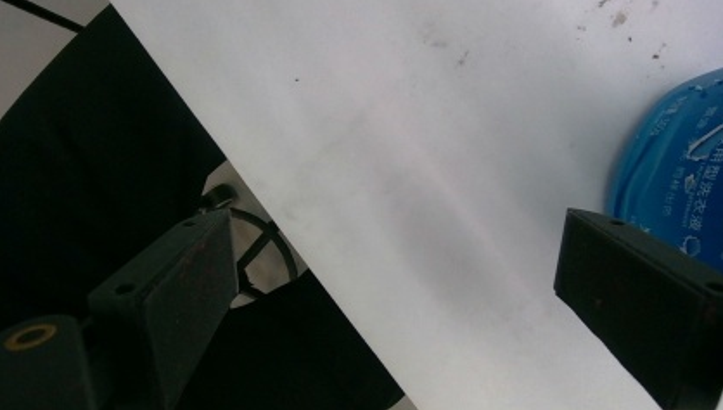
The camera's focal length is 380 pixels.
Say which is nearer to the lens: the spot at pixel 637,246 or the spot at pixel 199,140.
The spot at pixel 637,246
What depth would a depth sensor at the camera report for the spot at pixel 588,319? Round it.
9 cm
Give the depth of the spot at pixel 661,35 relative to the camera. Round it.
16 cm
